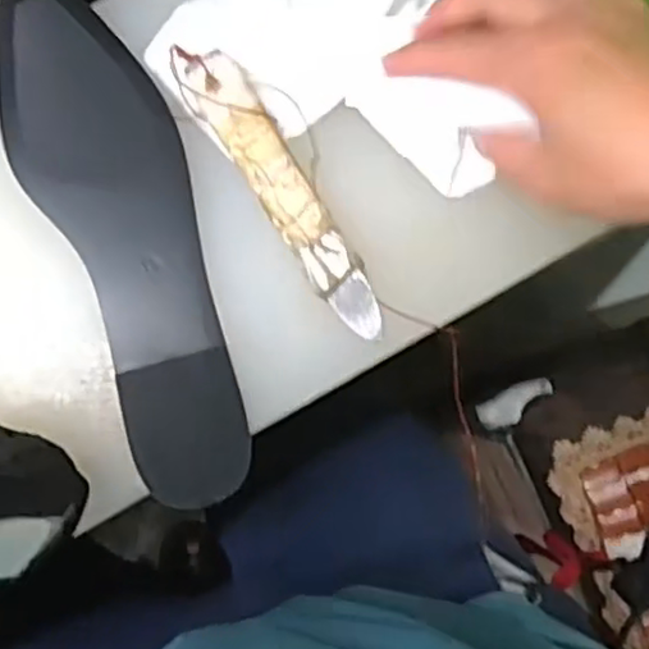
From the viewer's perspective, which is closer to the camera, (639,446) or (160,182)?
(160,182)

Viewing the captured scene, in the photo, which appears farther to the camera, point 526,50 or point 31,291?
point 31,291

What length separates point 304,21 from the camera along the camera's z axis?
1.338 ft

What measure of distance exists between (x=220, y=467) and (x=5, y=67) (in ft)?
0.76

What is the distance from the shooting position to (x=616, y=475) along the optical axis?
25.47 inches

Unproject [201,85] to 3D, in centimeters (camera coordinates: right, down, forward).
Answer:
(-6.4, -12.3, 39.8)

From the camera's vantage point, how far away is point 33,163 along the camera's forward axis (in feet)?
1.28

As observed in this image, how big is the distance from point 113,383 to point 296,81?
18.0 cm

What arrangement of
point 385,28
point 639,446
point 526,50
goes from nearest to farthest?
point 526,50 → point 385,28 → point 639,446

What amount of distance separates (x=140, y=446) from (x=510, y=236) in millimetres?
214

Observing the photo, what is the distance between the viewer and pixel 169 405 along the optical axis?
38.3 cm

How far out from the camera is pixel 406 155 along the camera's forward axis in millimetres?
414

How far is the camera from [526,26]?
13.67 inches

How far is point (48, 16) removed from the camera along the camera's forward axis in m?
0.40

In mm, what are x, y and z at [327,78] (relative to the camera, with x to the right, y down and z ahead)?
(0, -129, 411)

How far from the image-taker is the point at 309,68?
16.12 inches

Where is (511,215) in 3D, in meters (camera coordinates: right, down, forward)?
(0.095, -0.058, 0.426)

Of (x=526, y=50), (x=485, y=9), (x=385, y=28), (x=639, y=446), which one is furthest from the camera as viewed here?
(x=639, y=446)

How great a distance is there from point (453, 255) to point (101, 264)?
18.0 cm

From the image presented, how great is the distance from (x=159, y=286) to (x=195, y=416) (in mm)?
66

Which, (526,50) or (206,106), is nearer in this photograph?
(526,50)

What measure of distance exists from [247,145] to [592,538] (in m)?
0.43

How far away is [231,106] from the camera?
0.40 metres
